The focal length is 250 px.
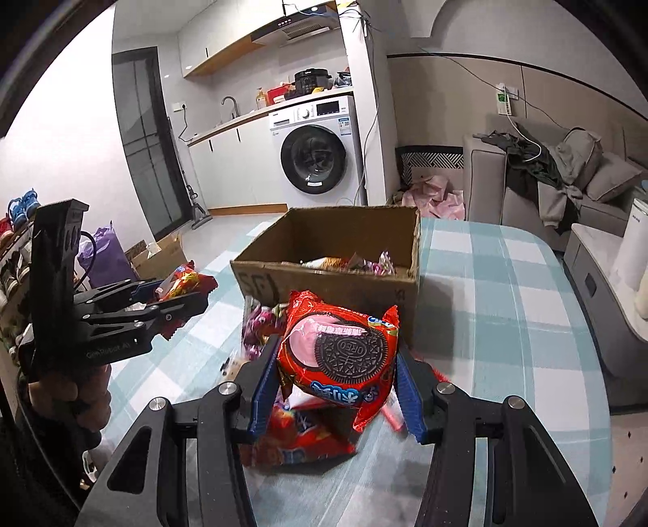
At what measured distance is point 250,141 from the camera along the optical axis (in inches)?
80.68

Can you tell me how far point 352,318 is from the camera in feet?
0.349

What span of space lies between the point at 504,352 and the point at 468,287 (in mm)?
140

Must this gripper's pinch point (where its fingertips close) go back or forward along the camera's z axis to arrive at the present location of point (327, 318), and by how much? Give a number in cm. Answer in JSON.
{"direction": "back", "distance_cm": 2.3}

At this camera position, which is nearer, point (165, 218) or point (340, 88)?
point (340, 88)

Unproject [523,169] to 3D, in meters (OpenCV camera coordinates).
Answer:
(1.040, -0.619, 0.988)

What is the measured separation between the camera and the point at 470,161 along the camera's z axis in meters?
1.186

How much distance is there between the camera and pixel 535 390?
0.208 meters

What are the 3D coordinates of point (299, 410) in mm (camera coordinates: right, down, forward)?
(-33, 118, 204)

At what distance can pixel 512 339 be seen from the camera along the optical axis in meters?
0.276

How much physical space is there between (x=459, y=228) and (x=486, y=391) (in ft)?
1.383

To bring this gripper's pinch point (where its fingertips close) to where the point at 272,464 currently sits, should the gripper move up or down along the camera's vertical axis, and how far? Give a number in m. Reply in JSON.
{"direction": "down", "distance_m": 0.136}

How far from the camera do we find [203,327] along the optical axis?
1.291 ft

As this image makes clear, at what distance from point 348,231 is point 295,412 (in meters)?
0.305

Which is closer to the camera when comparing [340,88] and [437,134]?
[340,88]

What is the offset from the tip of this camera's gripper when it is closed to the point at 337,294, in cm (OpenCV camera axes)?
(0.1, -2.2, 13.8)

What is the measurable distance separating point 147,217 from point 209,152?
1.049 m

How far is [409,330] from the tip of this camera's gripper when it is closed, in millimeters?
159

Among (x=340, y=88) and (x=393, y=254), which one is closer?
(x=393, y=254)

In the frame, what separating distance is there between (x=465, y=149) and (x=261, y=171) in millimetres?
1867

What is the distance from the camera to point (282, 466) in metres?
0.200

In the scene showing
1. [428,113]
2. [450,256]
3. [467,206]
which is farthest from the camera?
[428,113]

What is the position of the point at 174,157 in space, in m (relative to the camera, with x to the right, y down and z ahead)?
(-1.965, -1.501, 2.302)

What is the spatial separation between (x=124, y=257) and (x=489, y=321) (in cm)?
183.6

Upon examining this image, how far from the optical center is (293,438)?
0.186 metres

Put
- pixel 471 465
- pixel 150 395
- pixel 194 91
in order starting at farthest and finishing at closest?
pixel 194 91 > pixel 150 395 > pixel 471 465

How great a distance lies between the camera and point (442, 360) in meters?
0.279
